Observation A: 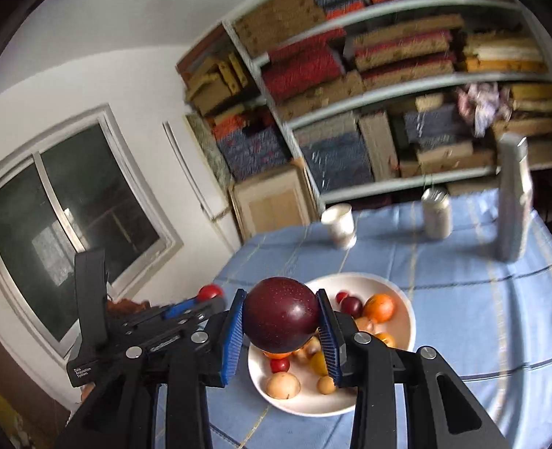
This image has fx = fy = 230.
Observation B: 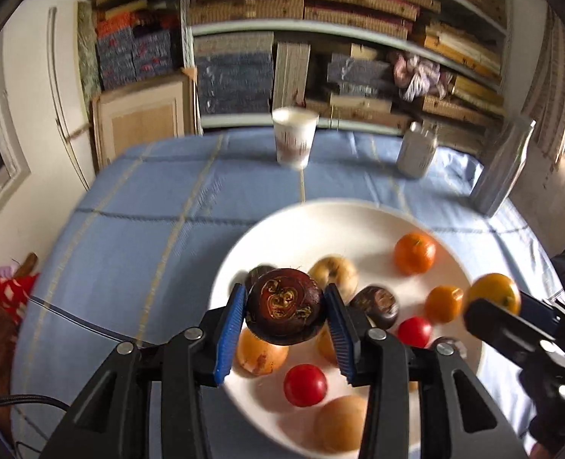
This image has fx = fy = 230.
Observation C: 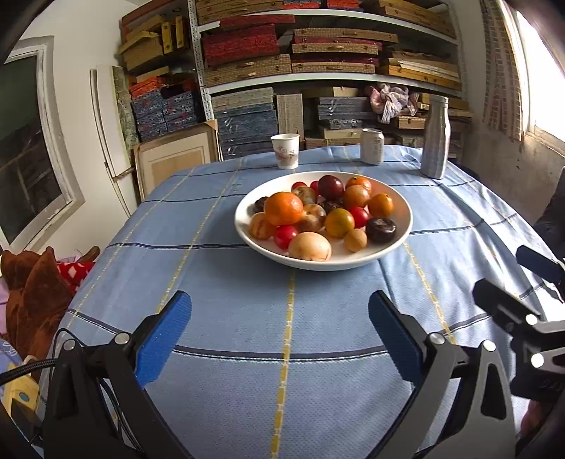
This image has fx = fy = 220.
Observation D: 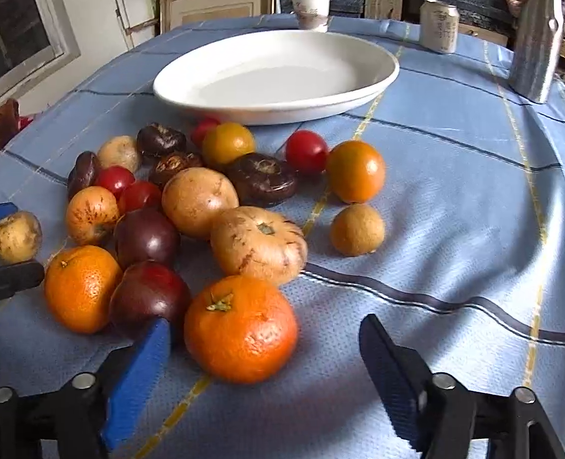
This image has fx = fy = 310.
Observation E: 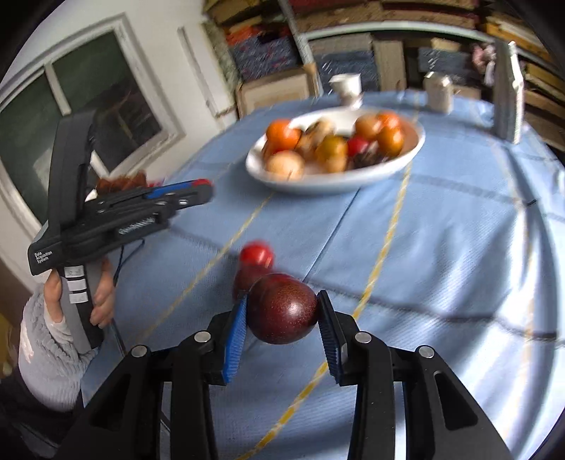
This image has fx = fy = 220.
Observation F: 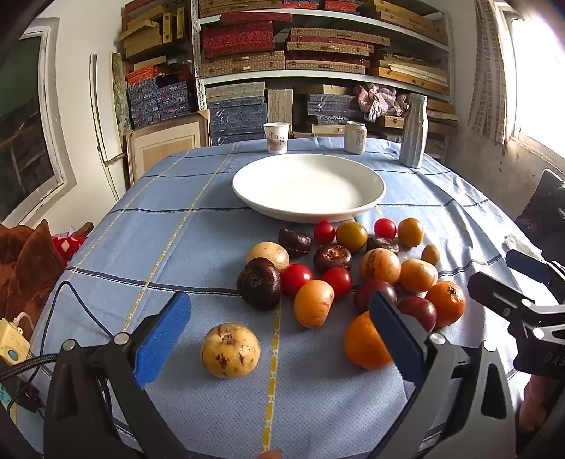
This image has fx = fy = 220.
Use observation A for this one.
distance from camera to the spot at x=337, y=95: 104.9 centimeters
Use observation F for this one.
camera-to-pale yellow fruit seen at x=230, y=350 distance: 12.2 centimeters
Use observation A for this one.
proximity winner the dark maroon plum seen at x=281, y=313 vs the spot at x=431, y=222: the dark maroon plum seen at x=281, y=313
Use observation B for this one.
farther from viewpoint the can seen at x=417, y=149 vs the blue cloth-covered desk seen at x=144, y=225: the can
